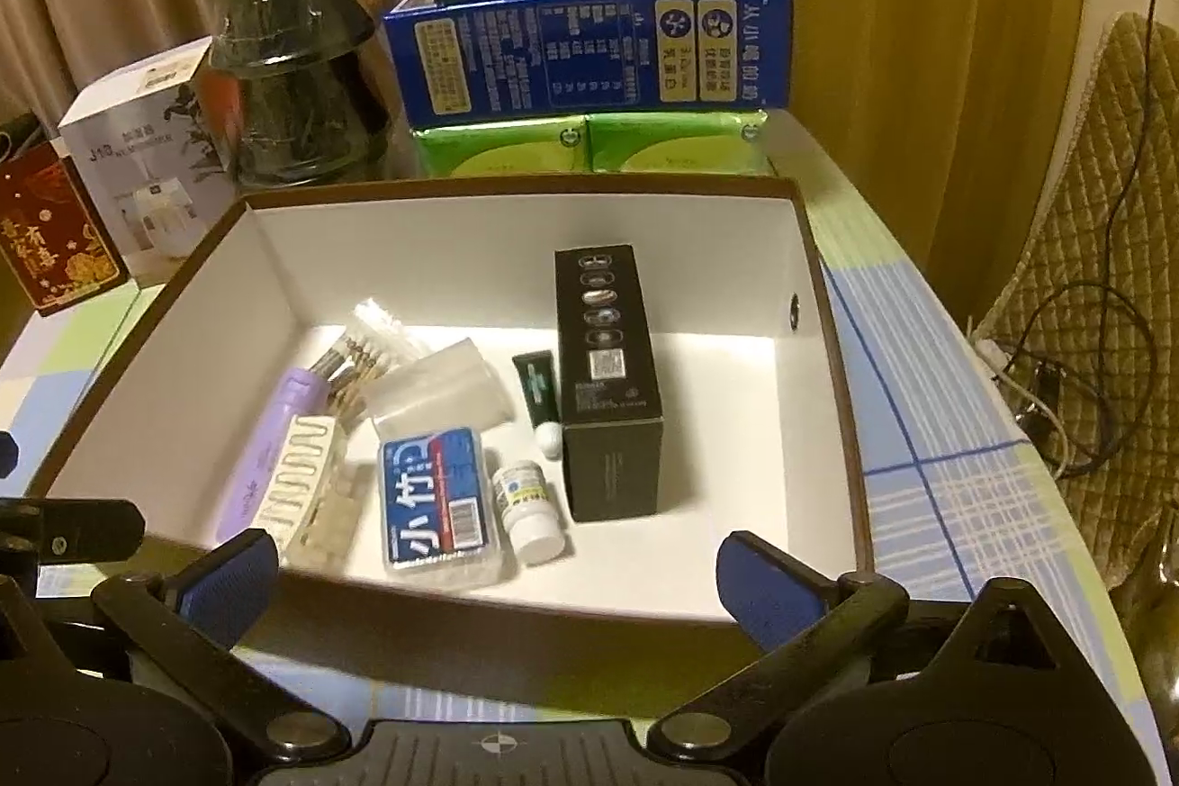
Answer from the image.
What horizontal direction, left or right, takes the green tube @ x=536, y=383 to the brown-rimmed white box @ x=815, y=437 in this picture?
right
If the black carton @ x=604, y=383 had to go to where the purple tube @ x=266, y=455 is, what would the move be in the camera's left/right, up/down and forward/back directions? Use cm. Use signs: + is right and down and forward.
[-17.6, 4.1, 6.3]
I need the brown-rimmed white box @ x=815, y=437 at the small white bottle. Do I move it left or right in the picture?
left
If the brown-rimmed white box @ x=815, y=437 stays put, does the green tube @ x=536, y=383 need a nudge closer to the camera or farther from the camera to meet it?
closer
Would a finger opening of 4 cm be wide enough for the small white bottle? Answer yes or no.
Yes.
